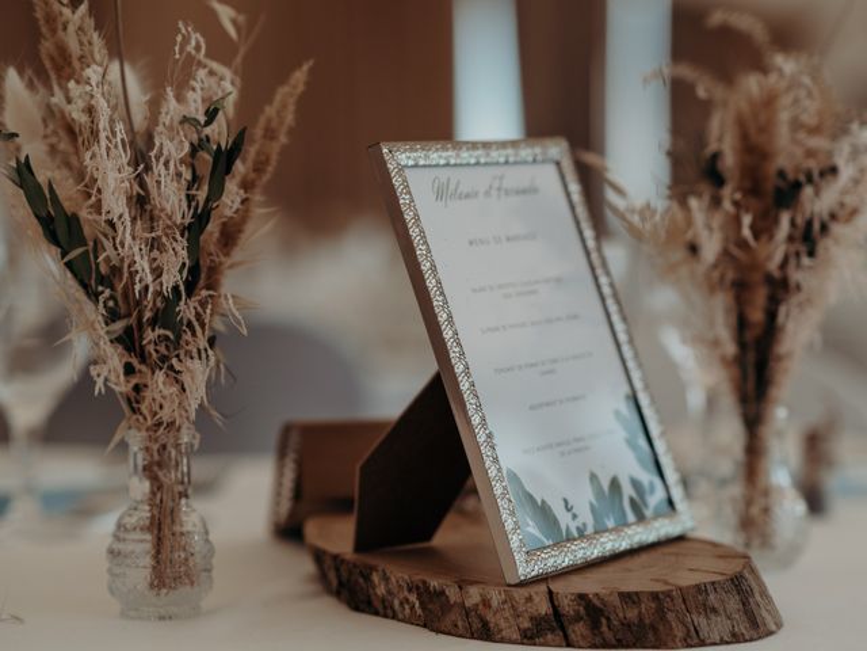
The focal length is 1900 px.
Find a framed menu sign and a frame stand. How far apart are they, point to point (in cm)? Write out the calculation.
Framed menu sign: pixel (530, 350), depth ≈ 89.9 cm
Frame stand: pixel (411, 475), depth ≈ 91.3 cm
Difference across the image ≈ 8.2 cm
Depth difference = 91.3 - 89.9 = 1.4 cm
Distance = √(difference across the image² + depth difference²) = √(8.2² + 1.4²) = 8.3 cm
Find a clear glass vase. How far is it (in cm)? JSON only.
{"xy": [172, 533], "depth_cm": 85.4}
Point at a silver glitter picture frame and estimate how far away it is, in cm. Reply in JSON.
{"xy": [463, 375], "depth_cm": 85.6}
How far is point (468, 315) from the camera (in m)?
0.872
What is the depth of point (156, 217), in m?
0.828
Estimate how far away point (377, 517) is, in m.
0.900
